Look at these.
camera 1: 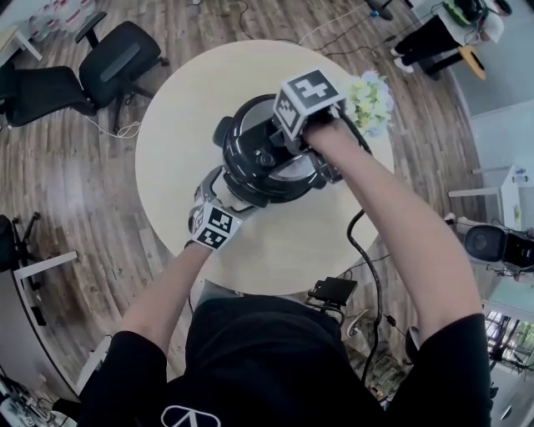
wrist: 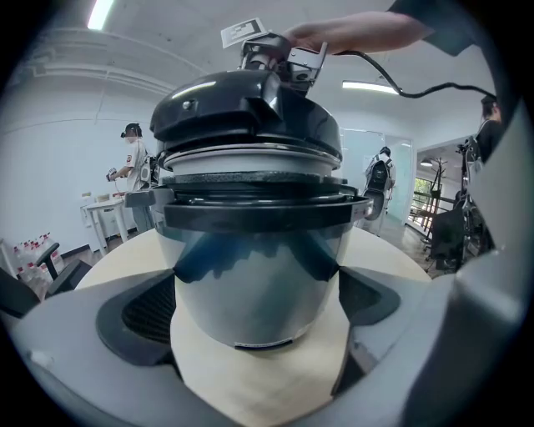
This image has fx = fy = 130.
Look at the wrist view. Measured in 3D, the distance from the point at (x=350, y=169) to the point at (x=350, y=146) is 0.66 meters.
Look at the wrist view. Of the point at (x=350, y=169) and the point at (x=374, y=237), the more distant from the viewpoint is the point at (x=350, y=169).
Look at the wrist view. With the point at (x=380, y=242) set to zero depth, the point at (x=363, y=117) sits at 2.04 meters.
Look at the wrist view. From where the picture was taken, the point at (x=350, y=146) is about 2.83 meters away.
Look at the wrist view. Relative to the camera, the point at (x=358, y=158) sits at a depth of 2.82 meters.
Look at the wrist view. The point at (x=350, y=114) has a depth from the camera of 2.58 meters.
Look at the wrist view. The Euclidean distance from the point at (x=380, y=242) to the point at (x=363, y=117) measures 4.13 meters.
